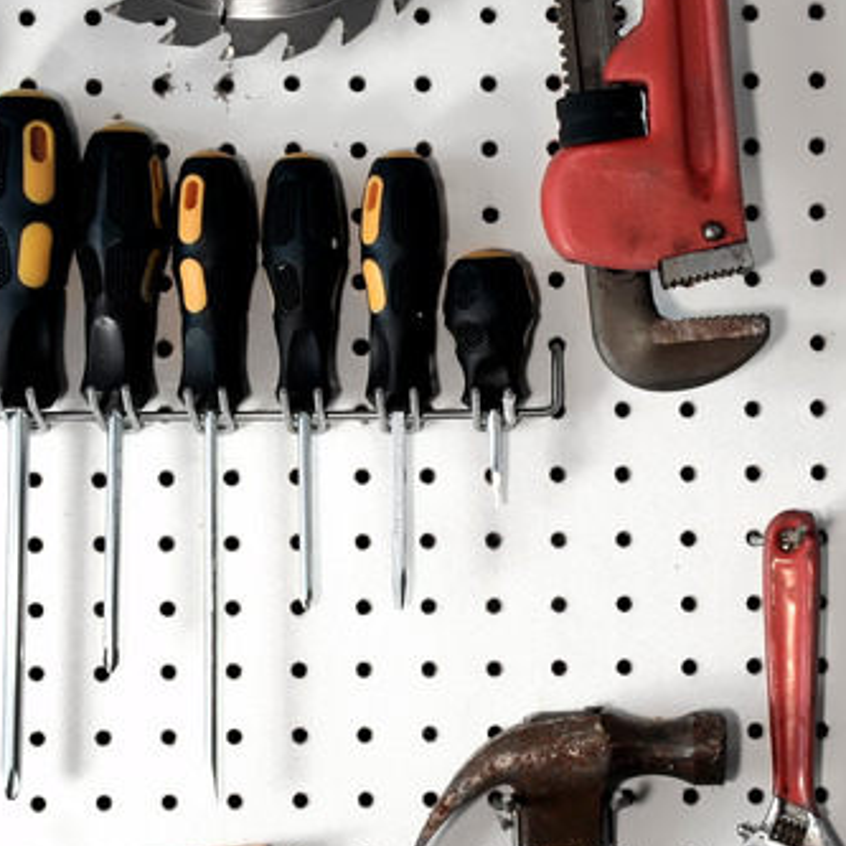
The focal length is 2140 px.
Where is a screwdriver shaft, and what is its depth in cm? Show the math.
Pixel: (13, 595)
Edge pixels: (13, 799), (19, 407)
Apparent span = sqrt((19 - 13)^2 + (799 - 407)^2) = 392 px
True span: about 14.9 cm
Depth = focal length * true span / apparent span = 2140 * 14.9 / 392 = 81.3 cm
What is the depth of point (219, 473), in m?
0.836
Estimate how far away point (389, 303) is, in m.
0.804
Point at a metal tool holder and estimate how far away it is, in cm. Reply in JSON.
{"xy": [265, 415], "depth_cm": 82.3}
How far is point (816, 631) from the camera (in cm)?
83.4
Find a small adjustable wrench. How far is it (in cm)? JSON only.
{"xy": [791, 725], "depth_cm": 82.5}
